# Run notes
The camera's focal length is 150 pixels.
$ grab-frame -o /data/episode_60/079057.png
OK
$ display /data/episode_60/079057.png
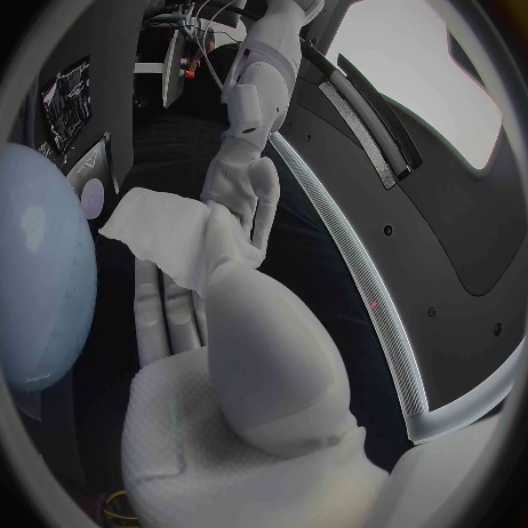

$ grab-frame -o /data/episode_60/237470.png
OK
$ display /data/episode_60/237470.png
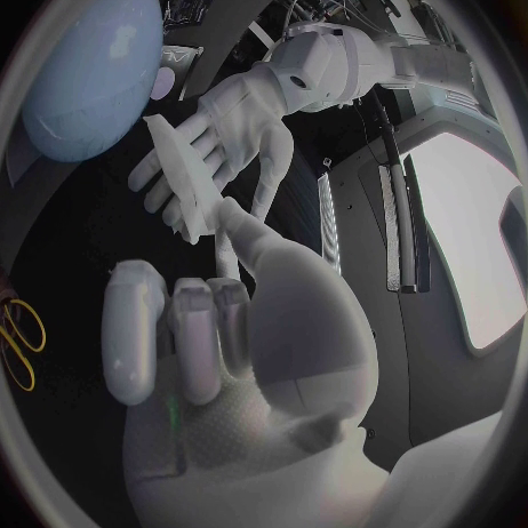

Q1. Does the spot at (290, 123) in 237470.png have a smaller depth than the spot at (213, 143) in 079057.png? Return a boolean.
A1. False

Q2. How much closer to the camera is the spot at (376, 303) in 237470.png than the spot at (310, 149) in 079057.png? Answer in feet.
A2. 2

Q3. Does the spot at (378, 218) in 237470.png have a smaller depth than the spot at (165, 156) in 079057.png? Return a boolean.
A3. False

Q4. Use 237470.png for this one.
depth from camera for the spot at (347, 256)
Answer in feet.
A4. 5

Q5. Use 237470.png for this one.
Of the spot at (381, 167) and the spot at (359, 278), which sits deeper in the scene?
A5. spot at (359, 278)

